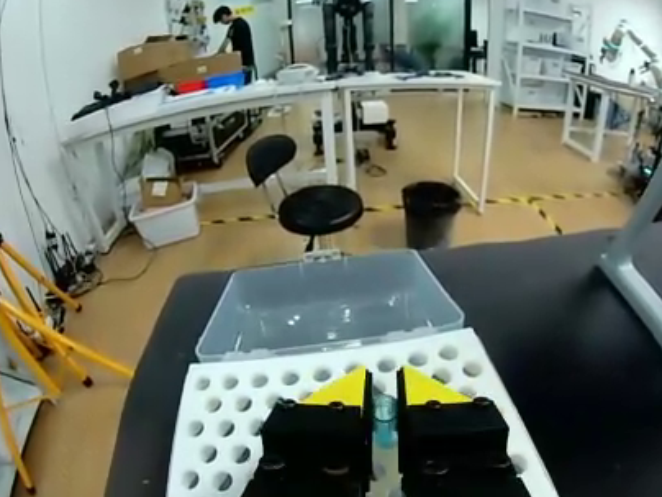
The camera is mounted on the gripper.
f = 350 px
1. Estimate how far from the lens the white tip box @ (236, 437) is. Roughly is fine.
around 0.11m
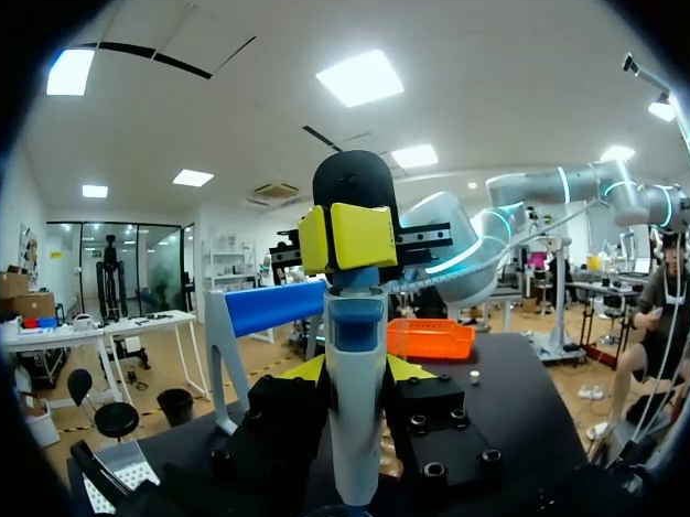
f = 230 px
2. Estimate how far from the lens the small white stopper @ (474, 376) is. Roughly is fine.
around 0.44m
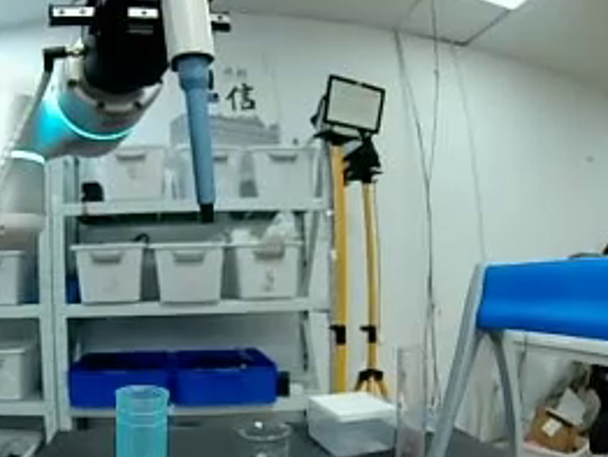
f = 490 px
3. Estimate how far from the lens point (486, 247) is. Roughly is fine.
around 3.04m
